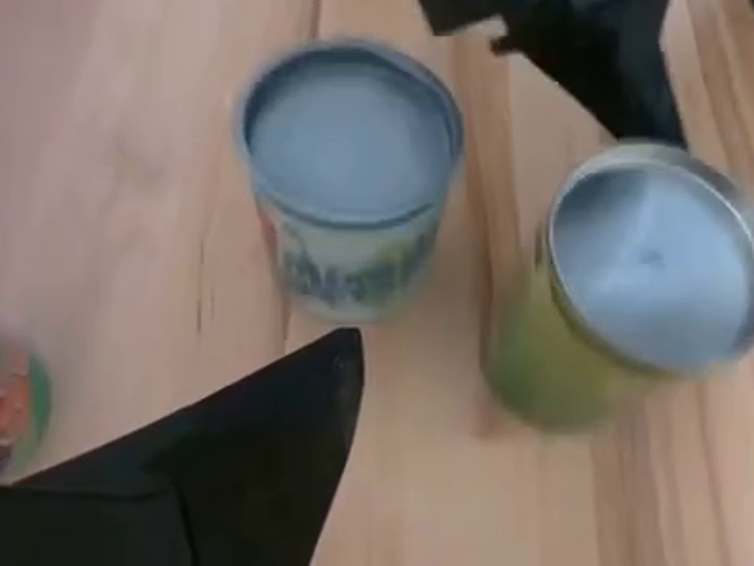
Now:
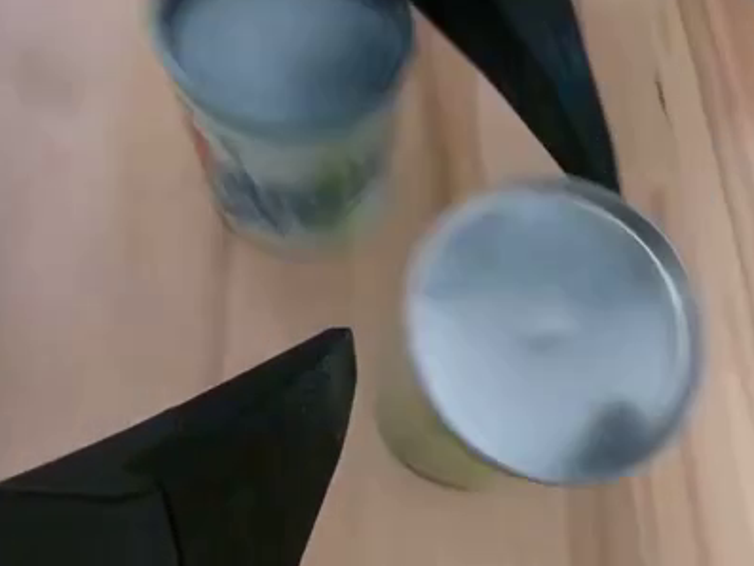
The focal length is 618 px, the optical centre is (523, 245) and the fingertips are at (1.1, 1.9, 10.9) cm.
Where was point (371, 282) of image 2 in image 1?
[416, 347]
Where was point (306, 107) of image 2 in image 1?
[366, 199]
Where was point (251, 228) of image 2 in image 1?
[309, 304]
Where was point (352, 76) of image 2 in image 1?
[407, 171]
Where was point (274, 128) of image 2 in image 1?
[336, 217]
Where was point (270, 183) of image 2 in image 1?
[330, 264]
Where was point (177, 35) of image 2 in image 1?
[255, 139]
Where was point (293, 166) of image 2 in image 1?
[351, 249]
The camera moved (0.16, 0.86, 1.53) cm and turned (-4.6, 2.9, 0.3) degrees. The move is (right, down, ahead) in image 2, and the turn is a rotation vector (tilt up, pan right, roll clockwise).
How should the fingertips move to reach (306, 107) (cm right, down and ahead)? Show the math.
Match in image 1: (366, 199)
Lens distortion: small
Without the rotation = (366, 199) rotated by (4.6, -2.9, -0.3) degrees = (330, 149)
Disparity in y = 149 - 107 = 42 px
Pixels from centre = 149 - 245 = -96 px
Depth = (focal length · move down - pixels from centre · move ahead) / disparity = (618 · 0.86 - (-96) · 1.53) / 42 = (531.48 - (-146.88)) / 42 = 678.36 / 42 = 16.2 cm
Right of the camera = (x - centre x) · depth / focal length = (306 - 523) · 16.2 / 618 = -5.7 cm
Down from the camera = (y - centre y) · depth / focal length = (107 - 245) · 16.2 / 618 = -3.6 cm
Offset = (right, down, depth) - fingertips = (-5.7, -3.6, 16.2) - (1.1, 1.9, 10.9) = (-6.8, -5.5, 5.3) cm
Between the fingers? no
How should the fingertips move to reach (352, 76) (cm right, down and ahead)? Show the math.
Match in image 1: (407, 171)
Lens distortion: small
Without the rotation = (407, 171) rotated by (4.6, -2.9, -0.3) degrees = (372, 120)
Disparity in y = 120 - 76 = 44 px
Pixels from centre = 120 - 245 = -125 px
Depth = (focal length · move down - pixels from centre · move ahead) / disparity = (618 · 0.86 - (-125) · 1.53) / 44 = (531.48 - (-191.25)) / 44 = 722.73 / 44 = 16.4 cm
Right of the camera = (x - centre x) · depth / focal length = (352 - 523) · 16.4 / 618 = -4.5 cm
Down from the camera = (y - centre y) · depth / focal length = (76 - 245) · 16.4 / 618 = -4.5 cm
Offset = (right, down, depth) - fingertips = (-4.5, -4.5, 16.4) - (1.1, 1.9, 10.9) = (-5.6, -6.4, 5.5) cm
Between the fingers? no
